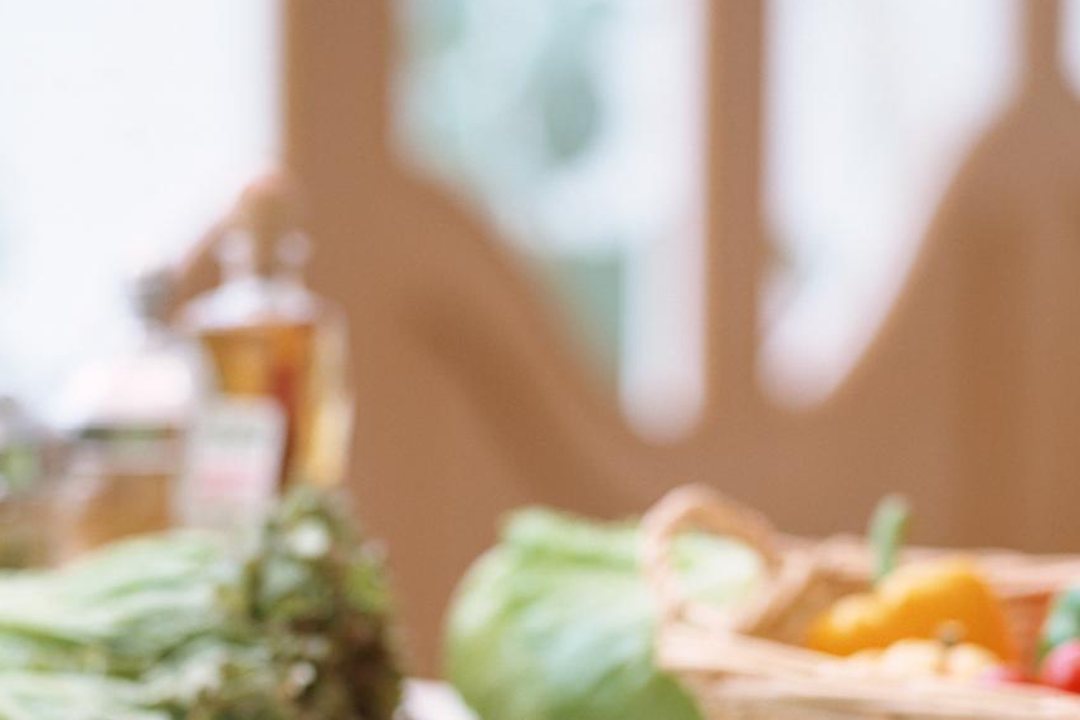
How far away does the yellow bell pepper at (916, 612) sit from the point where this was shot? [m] approximately 1.58 m
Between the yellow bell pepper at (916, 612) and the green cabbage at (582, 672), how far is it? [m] approximately 0.17 m
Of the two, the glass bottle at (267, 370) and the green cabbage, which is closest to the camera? the green cabbage
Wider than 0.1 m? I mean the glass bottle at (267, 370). no
